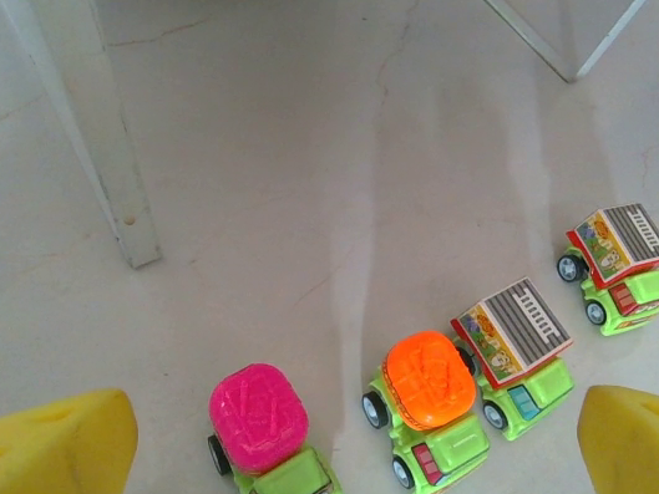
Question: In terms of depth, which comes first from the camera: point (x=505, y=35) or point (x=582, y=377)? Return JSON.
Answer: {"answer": "point (x=582, y=377)"}

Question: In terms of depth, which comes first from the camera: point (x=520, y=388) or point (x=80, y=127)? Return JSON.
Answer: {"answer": "point (x=80, y=127)"}

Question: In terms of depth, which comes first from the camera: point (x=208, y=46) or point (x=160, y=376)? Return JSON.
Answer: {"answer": "point (x=160, y=376)"}

